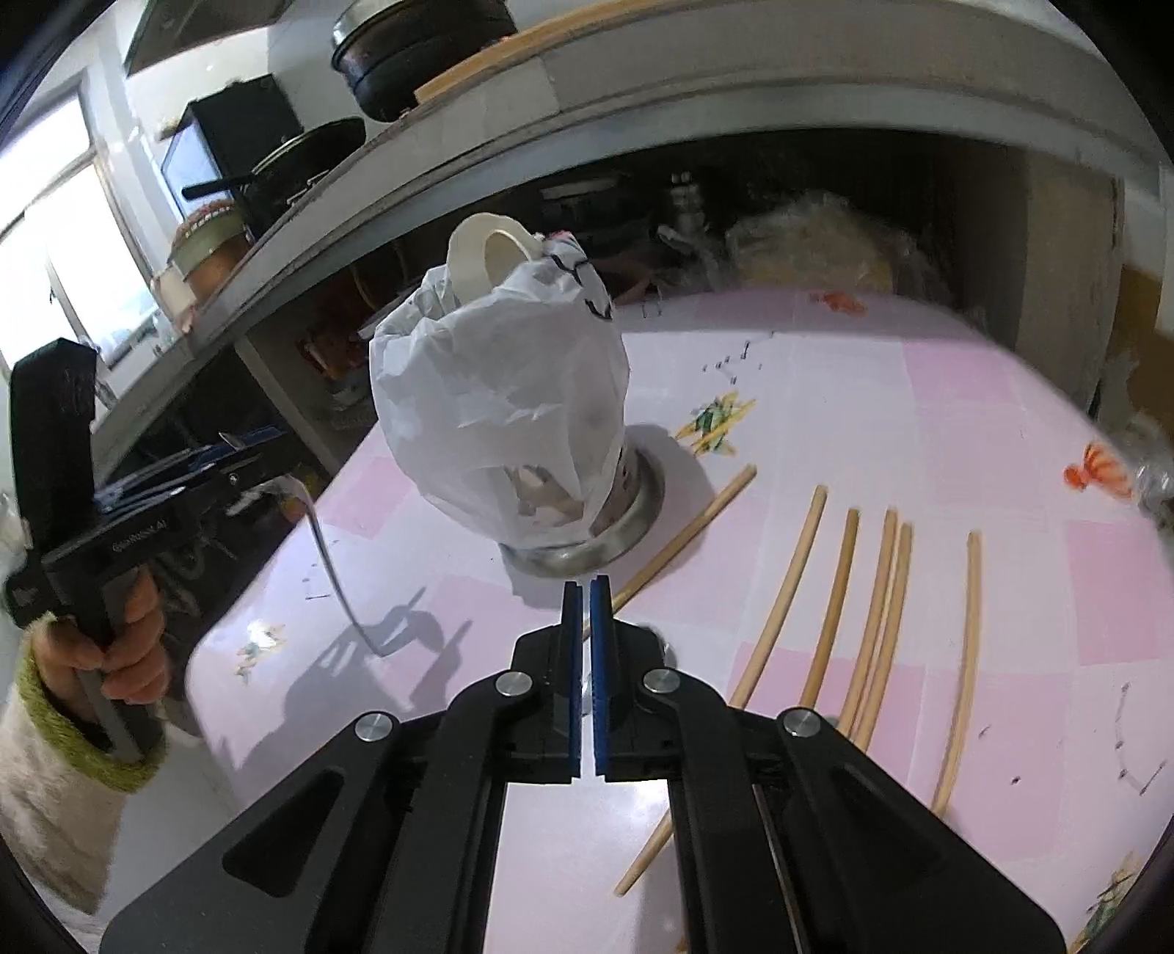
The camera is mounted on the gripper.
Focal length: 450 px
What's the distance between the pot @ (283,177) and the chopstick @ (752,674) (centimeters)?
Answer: 102.3 centimeters
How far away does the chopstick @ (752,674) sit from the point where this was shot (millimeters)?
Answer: 188 millimeters
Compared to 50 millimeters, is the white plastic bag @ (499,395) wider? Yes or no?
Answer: yes
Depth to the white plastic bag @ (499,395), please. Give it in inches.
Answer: 6.9 inches
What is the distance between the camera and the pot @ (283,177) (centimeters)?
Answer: 57.4 centimeters
